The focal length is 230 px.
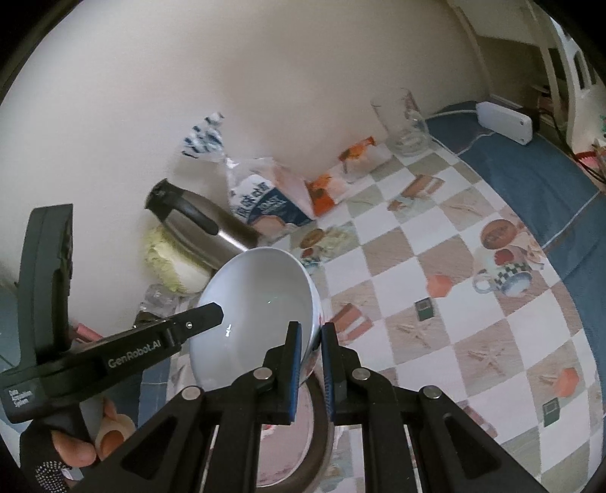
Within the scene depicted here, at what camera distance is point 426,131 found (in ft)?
0.989

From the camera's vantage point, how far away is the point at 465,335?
7.63 inches

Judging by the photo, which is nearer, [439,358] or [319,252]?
[439,358]

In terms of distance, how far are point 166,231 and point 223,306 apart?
38.5 cm

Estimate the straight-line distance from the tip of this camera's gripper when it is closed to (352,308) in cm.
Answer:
18.3

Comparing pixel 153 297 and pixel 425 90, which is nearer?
pixel 425 90

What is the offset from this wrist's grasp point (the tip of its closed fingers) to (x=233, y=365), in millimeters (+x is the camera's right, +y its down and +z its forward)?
(-59, 41, 37)

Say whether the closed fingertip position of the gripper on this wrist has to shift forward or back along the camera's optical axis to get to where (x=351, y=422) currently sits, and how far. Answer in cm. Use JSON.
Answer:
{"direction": "back", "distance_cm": 6.4}

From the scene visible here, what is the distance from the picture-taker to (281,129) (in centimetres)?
41.9

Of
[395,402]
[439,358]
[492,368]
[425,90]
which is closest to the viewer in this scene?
[395,402]

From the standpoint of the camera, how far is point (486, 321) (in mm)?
185

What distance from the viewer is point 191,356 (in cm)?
15.6

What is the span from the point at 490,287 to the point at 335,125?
0.411 m

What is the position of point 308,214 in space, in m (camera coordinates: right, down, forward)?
(0.003, -0.101, 0.443)

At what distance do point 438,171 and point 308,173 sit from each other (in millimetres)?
287

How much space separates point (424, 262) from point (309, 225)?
24.6 cm

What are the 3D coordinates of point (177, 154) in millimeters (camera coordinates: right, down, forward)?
(-297, -259, 426)

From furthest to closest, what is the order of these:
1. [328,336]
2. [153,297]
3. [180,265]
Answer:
1. [153,297]
2. [180,265]
3. [328,336]

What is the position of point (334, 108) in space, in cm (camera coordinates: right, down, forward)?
(5.5, -32.0, 38.8)

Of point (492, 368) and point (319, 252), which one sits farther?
point (319, 252)

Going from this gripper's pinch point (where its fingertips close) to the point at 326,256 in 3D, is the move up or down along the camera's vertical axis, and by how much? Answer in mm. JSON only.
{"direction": "up", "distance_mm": 53}

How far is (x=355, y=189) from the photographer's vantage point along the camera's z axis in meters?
0.424

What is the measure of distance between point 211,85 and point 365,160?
34.9cm

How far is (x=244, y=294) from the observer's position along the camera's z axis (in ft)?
0.613

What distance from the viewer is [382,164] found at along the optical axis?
414mm

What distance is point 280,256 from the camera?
0.156 m

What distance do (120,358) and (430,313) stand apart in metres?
0.272
